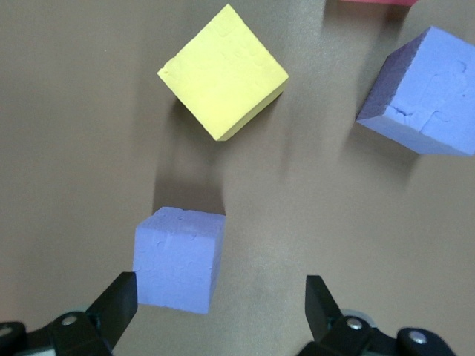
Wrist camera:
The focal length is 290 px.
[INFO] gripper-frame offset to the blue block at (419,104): 12 centimeters to the right, 11 centimeters up, 3 centimeters forward.
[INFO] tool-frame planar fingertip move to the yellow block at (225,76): 0 centimeters to the right, 13 centimeters up.
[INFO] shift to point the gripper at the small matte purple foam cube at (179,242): 3 centimeters to the left, 2 centimeters up.
